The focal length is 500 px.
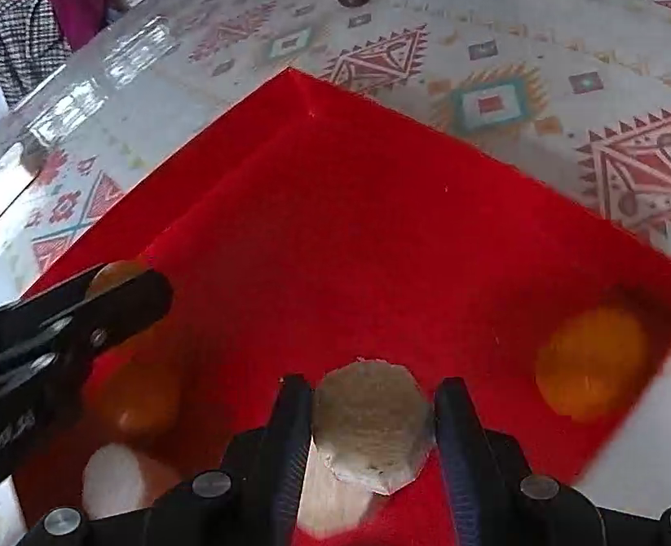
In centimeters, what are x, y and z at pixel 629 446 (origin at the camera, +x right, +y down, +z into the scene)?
(9.4, 5.7, 13.5)

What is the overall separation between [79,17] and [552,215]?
3.333 ft

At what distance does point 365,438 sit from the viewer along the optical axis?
4.25 inches

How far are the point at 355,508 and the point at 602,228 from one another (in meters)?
0.116

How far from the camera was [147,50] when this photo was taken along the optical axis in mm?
461

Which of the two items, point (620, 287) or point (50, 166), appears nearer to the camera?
point (620, 287)

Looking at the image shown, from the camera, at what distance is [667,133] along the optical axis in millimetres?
196

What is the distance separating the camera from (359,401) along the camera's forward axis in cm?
11.1

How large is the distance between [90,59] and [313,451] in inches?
22.83

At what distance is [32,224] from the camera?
341mm

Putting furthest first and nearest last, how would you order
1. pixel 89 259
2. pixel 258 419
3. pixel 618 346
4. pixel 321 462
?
pixel 89 259 → pixel 258 419 → pixel 321 462 → pixel 618 346

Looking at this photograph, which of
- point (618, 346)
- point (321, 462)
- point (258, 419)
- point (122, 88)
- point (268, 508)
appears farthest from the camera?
point (122, 88)

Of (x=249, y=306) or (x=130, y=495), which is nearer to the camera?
(x=130, y=495)

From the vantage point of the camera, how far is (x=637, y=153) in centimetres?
19.6

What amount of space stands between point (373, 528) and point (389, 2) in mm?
354

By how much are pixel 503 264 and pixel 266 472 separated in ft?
0.436

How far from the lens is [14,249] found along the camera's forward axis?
331mm

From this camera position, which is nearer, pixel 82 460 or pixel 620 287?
pixel 620 287

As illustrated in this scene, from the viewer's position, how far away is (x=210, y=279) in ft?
0.764

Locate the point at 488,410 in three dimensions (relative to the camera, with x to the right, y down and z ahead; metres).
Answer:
(0.051, 0.046, 0.157)

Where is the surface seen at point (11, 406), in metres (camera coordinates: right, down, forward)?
(-0.076, 0.031, 0.096)

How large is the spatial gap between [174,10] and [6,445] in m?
0.562

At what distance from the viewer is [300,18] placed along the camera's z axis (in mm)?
376
